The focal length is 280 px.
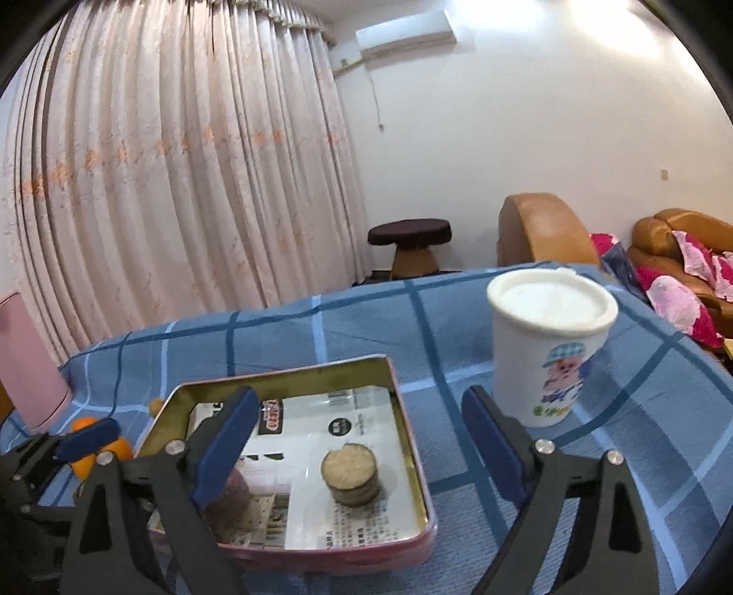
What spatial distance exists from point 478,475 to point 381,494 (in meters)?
0.064

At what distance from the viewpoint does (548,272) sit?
189mm

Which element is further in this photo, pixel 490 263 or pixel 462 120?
pixel 490 263

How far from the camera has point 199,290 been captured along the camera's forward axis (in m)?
1.166

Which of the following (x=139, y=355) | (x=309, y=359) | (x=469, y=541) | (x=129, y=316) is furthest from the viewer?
(x=129, y=316)

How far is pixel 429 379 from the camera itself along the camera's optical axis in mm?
247

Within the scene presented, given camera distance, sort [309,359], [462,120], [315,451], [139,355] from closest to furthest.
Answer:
[315,451]
[309,359]
[139,355]
[462,120]

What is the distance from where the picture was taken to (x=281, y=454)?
19.4 centimetres

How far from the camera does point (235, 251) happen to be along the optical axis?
127.3 cm

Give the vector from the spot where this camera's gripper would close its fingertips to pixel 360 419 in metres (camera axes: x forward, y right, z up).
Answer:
(0.088, 0.001, -0.050)

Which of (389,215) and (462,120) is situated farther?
(389,215)

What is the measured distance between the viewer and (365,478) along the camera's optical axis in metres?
0.137

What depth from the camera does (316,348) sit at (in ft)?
0.908

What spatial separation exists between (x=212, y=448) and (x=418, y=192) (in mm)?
2469

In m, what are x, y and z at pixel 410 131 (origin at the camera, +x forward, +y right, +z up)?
(1.968, 0.438, 1.524)

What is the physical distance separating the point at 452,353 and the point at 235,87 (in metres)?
1.735

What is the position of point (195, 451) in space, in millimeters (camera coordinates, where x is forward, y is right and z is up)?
(67, -49, -42)

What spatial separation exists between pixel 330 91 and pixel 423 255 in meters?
1.597

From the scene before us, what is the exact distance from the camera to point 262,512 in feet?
0.476

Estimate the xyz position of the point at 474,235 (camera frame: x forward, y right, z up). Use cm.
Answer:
(219.0, 99.8, 66.2)

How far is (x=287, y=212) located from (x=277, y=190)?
15.8 centimetres

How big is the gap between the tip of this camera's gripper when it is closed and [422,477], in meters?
0.053

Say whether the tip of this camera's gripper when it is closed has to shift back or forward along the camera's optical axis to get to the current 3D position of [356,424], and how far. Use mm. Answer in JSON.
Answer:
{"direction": "forward", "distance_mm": 84}

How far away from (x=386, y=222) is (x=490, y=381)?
2.402 m

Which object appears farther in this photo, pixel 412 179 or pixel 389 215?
pixel 389 215

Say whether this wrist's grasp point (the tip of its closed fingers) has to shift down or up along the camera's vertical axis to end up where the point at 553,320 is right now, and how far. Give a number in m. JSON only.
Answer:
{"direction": "up", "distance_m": 0.032}

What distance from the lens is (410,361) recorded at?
258 millimetres
